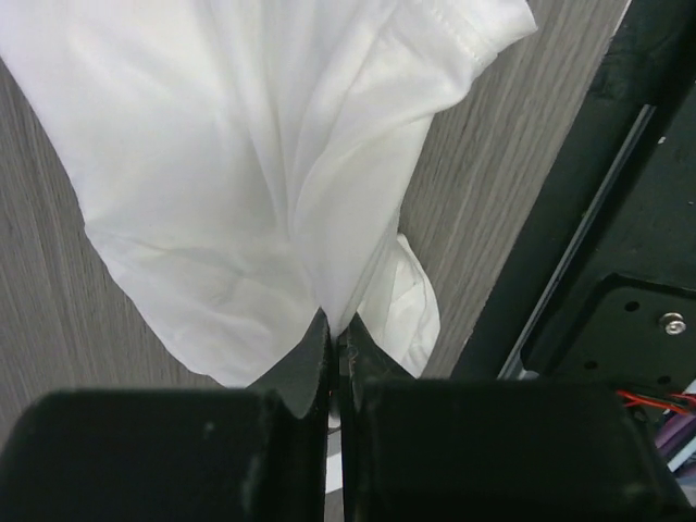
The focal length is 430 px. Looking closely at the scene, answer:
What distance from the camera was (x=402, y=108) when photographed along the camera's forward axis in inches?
5.39

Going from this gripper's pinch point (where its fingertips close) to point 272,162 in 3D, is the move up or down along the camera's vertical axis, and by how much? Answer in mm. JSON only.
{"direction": "up", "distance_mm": 59}

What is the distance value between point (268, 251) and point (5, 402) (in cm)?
25.5

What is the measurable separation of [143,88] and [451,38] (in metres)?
0.112

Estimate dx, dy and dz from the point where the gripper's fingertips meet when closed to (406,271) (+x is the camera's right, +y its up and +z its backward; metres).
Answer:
(0.028, 0.015, -0.038)

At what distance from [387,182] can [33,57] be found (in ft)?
0.430

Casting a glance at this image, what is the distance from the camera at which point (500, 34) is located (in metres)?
0.128

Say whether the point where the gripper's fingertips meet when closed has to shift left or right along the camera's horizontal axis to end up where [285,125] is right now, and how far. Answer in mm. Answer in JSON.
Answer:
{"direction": "left", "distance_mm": 21}

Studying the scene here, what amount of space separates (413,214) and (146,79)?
12.0 centimetres

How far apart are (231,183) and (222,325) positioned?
6.8 centimetres

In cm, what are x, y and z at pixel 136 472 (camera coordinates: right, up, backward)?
(-1.5, -1.5, -3.0)

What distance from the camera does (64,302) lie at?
24.2cm

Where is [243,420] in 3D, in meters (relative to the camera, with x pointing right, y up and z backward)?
(-0.008, -0.012, -0.032)

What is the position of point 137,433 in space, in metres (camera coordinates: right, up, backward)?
(-0.016, -0.013, -0.031)

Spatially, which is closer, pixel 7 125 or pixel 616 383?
pixel 7 125

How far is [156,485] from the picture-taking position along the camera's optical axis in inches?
1.15

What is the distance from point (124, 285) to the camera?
0.628ft

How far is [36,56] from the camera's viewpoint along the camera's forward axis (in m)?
0.147

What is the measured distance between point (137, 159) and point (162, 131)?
1.6 centimetres

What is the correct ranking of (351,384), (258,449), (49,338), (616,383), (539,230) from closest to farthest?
(258,449) → (351,384) → (539,230) → (616,383) → (49,338)

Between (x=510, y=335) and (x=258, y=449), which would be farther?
(x=510, y=335)

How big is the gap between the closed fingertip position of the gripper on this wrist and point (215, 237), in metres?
0.075

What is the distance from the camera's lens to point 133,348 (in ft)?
0.847

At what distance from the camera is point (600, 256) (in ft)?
0.650

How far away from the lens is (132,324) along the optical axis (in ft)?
0.810

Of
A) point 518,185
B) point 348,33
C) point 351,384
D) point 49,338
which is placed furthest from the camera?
point 49,338

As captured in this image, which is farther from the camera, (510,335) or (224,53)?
(510,335)
